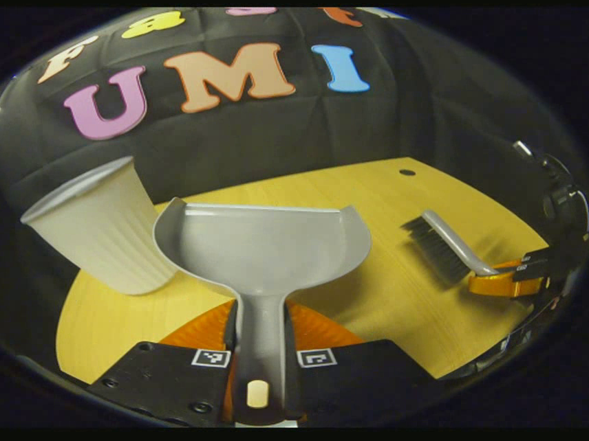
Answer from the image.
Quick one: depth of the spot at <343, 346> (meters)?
Roughly 0.074 meters.
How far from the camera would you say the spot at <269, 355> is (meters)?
About 0.099 meters from the camera.
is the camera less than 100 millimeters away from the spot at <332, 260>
no
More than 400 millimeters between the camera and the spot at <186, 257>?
no
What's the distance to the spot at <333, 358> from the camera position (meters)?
About 0.066 meters from the camera.
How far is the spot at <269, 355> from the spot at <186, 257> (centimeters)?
Looks like 12.5 centimeters.
